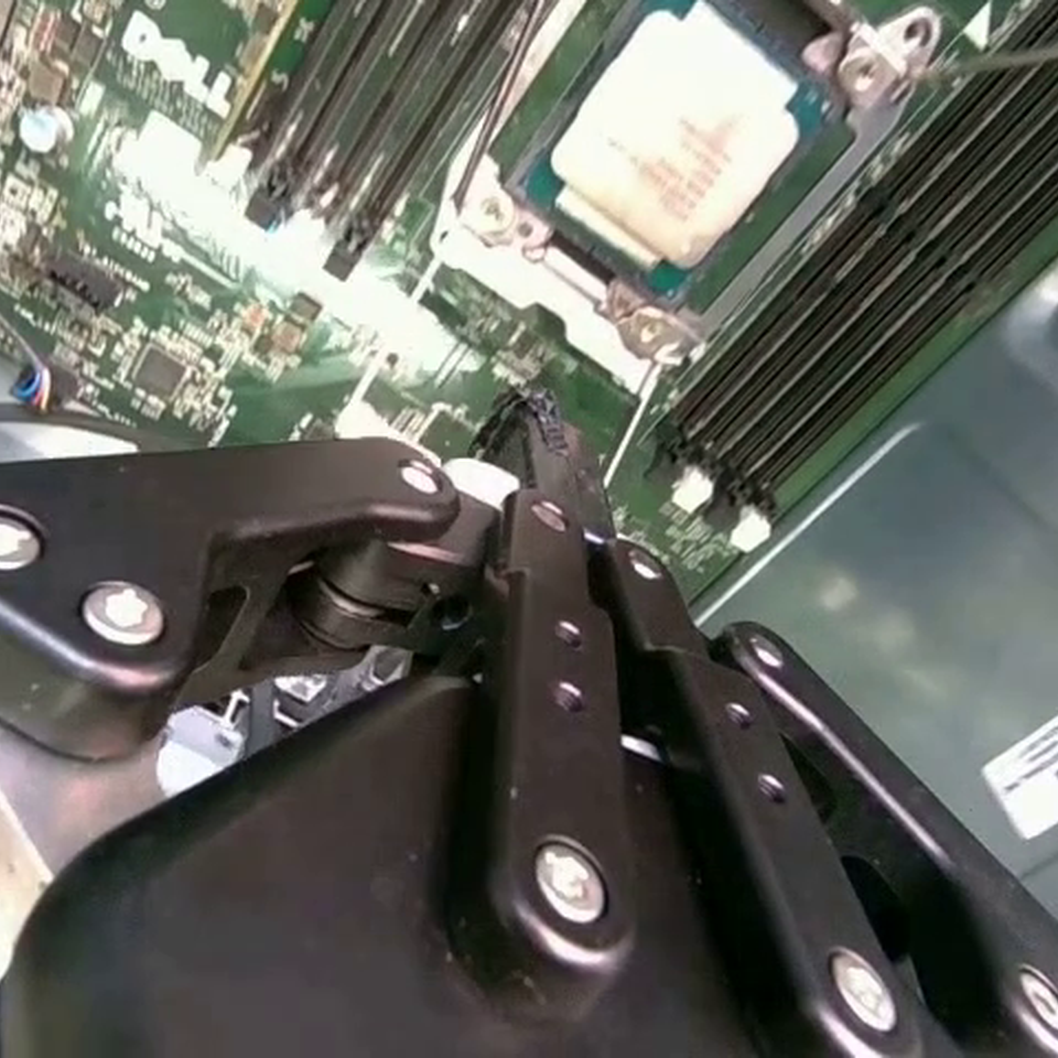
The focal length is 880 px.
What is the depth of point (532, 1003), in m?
0.06
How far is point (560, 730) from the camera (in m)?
0.08
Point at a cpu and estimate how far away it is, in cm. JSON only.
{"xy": [686, 150], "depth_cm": 19.2}
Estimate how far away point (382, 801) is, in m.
0.07
